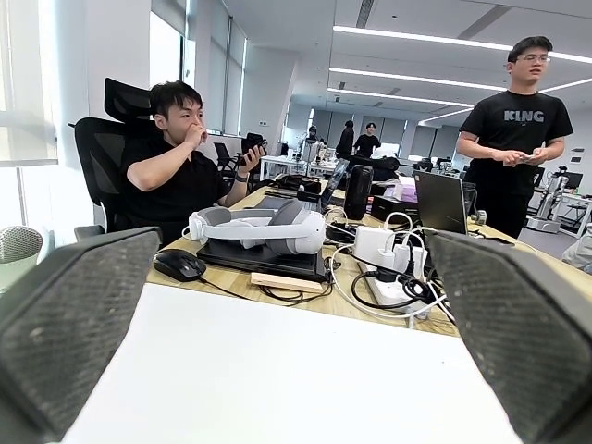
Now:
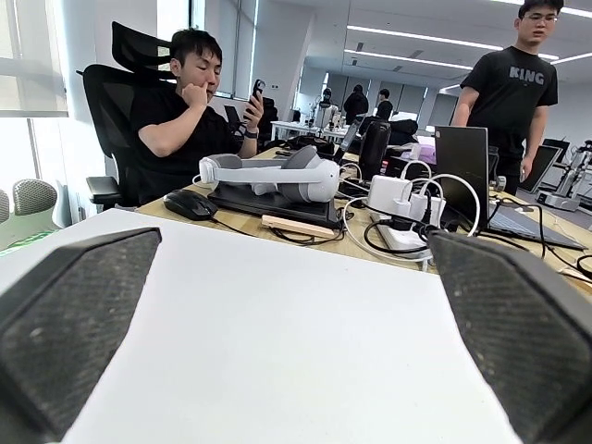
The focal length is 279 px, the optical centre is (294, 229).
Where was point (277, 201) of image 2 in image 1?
[265, 254]
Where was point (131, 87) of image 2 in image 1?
[122, 136]
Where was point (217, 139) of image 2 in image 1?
[206, 181]
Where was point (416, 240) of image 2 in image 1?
[402, 293]
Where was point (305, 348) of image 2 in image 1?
[294, 435]
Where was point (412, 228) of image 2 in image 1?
[397, 279]
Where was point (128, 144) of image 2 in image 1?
[117, 191]
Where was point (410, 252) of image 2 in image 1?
[397, 307]
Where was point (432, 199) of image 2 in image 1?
[414, 249]
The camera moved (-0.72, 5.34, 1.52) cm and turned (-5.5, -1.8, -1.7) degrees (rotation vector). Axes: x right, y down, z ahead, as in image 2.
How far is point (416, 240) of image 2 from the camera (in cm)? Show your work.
Match in image 1: (402, 293)
Lens distortion: small
Corrected for the turn = (402, 293) rotated by (5.5, 1.8, 1.7) degrees = (409, 269)
Disparity in y = 269 - 240 = 29 px
Pixels from centre = 269 - 229 = 40 px
Depth = (focal length * move down - pixels from centre * move ahead) / disparity = (279 * 5.34 - 40 * 1.52) / 29 = (1489.86 - 60.8) / 29 = 1429.06 / 29 = 49.3 cm
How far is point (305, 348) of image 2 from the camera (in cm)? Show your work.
Match in image 1: (294, 435)
Lens distortion: small
Corrected for the turn = (294, 435) rotated by (5.5, 1.8, 1.7) degrees = (297, 396)
Disparity in y = 396 - 348 = 48 px
Pixels from centre = 396 - 229 = 167 px
Depth = (focal length * move down - pixels from centre * move ahead) / disparity = (279 * 5.34 - 167 * 1.52) / 48 = (1489.86 - 253.84) / 48 = 1236.02 / 48 = 25.8 cm
